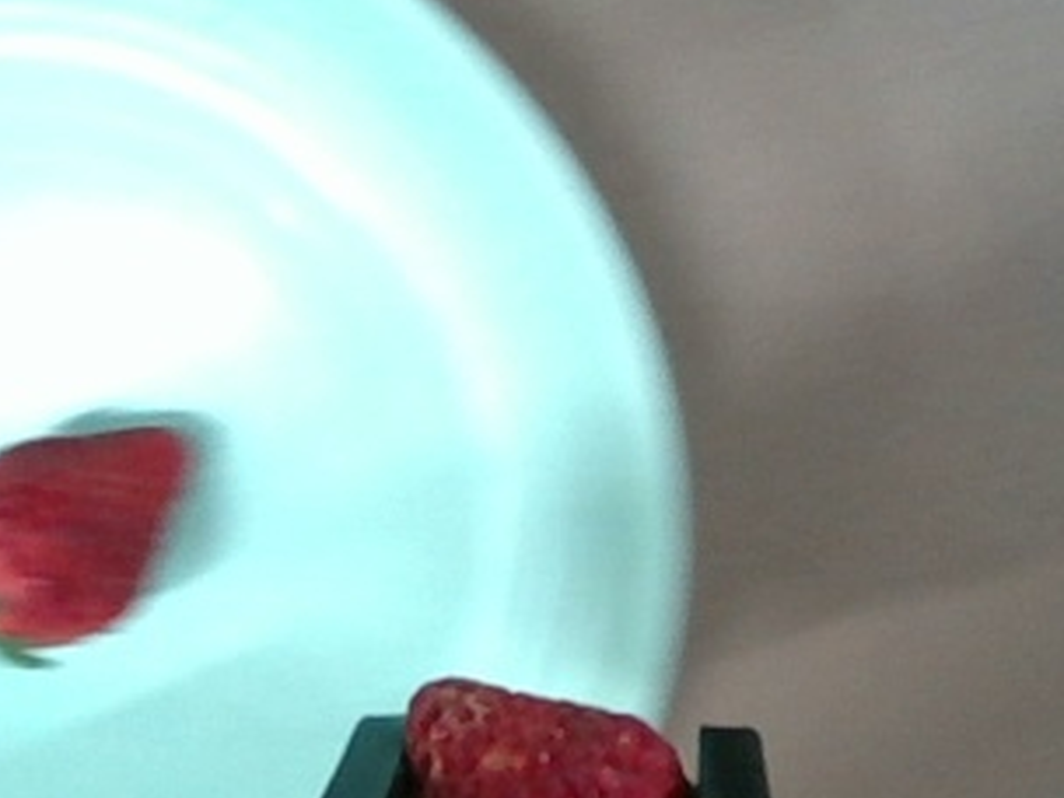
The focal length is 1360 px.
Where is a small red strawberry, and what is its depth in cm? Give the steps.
Location: (43, 547)
Edges: (32, 444), (119, 619)
Span in the image = √((119 − 32)² + (619 − 444)²) = 195 px
Real span ≈ 2.8 cm
Depth = focal length × real span / span in the image = 1360 × 2.8 / 195 = 19.5 cm
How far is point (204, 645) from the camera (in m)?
0.215
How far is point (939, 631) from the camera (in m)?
0.226
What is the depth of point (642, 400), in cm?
19.3
